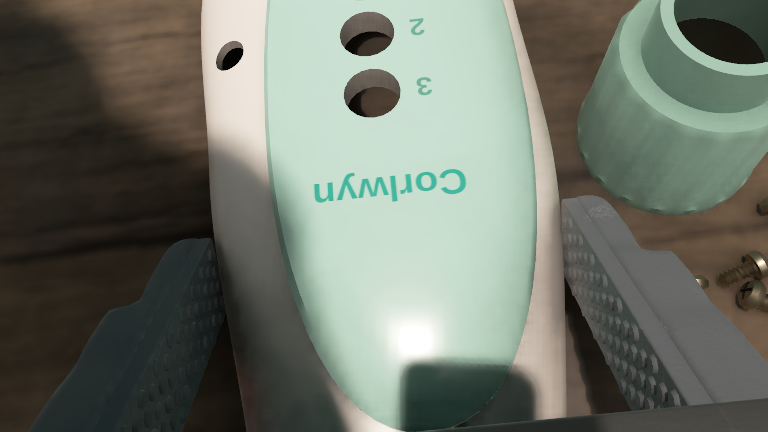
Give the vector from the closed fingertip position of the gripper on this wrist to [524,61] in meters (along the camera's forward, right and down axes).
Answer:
(0.007, 0.034, -0.048)

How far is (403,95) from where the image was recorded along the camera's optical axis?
0.153 meters

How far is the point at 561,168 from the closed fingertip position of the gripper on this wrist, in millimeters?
56

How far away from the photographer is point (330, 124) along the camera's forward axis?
15.2cm

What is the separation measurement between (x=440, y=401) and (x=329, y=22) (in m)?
0.092

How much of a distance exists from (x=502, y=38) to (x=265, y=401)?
100 mm

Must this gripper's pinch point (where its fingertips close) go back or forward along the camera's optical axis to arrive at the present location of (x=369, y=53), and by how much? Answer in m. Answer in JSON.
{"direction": "forward", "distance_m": 0.041}

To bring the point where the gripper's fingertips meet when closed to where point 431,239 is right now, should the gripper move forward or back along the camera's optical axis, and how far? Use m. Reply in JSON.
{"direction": "back", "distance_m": 0.023}

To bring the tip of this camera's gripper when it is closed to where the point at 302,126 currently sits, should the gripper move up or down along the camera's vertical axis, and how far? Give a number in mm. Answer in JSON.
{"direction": "up", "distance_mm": 30}

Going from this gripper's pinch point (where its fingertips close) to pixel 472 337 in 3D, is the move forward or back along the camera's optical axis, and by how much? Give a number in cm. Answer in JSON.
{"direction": "back", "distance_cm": 3.0}

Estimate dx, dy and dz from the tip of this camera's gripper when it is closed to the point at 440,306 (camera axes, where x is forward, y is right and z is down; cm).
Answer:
(-2.8, 1.0, 0.9)

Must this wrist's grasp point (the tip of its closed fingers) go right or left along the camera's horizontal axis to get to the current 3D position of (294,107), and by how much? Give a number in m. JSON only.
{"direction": "left", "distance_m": 0.022}

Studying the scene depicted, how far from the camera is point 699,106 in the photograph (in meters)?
0.144

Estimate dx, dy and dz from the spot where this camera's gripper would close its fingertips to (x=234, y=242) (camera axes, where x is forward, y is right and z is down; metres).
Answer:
(-0.010, -0.035, -0.003)

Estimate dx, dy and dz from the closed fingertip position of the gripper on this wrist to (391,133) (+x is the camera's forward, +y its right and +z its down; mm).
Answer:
(-14, 0, -28)

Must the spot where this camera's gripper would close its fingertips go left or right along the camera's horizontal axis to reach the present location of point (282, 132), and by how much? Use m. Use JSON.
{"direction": "left", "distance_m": 0.024}

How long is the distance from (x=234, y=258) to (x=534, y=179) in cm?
7.0

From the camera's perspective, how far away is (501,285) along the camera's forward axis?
0.138m

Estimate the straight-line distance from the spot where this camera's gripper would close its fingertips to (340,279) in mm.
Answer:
27

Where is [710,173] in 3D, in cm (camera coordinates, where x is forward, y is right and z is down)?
(15.7, 7.6, -1.0)
